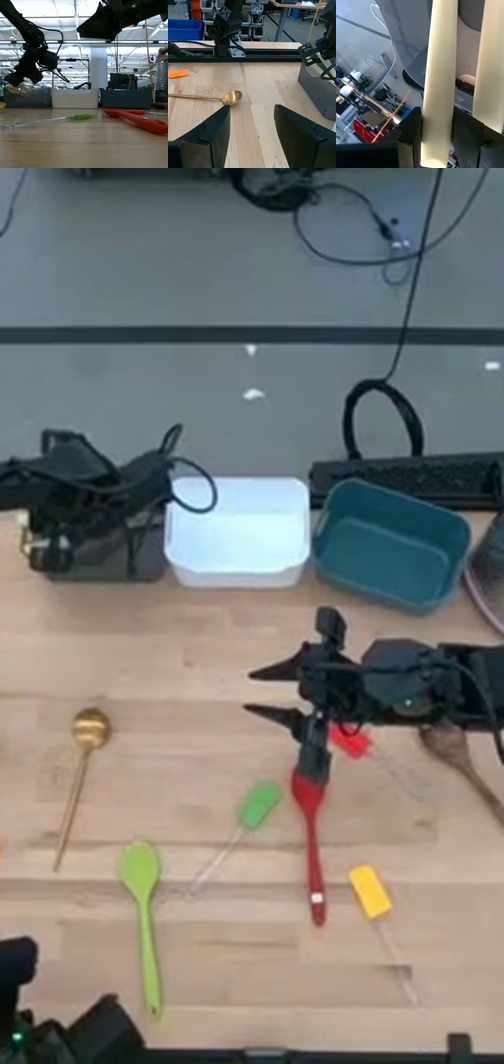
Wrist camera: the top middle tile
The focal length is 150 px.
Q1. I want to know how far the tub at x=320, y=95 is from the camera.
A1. Roughly 37.2 cm from the viewpoint.

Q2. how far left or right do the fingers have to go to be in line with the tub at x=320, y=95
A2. 19.4 cm right to line up with the tub at x=320, y=95.

